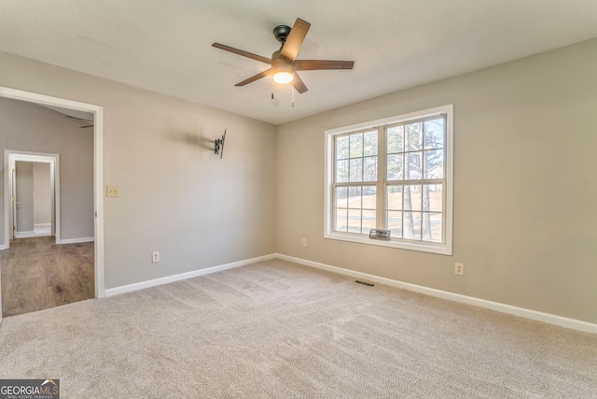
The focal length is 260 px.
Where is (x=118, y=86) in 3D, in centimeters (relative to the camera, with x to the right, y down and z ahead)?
(-209, -131, 302)

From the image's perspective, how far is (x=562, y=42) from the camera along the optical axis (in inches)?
87.0

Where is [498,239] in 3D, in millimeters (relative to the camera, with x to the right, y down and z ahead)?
(2009, 403, 2602)

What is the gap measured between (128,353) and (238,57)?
260cm

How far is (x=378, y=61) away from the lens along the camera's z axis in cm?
252

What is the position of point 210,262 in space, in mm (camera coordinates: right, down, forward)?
(-1318, 935, 3875)

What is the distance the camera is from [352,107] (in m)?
3.73

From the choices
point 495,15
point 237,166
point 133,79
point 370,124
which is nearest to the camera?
point 495,15

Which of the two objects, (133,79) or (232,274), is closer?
(133,79)

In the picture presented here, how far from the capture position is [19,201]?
696cm

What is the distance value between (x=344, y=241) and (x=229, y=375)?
2.49 m

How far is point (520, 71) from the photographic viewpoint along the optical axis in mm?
2482

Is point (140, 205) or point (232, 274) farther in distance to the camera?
point (232, 274)

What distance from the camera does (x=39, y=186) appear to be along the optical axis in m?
8.05

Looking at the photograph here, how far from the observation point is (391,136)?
3.42 metres

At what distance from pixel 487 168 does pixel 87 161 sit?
840 cm

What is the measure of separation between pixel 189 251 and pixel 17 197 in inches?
272

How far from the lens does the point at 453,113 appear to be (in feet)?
9.32

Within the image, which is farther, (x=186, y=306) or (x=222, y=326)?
(x=186, y=306)

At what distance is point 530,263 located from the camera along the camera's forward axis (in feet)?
8.00

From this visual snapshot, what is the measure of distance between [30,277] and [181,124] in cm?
300

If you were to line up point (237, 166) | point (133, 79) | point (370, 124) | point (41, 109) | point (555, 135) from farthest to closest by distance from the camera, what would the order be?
point (41, 109) > point (237, 166) > point (370, 124) > point (133, 79) > point (555, 135)

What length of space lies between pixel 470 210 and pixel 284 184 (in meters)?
2.86
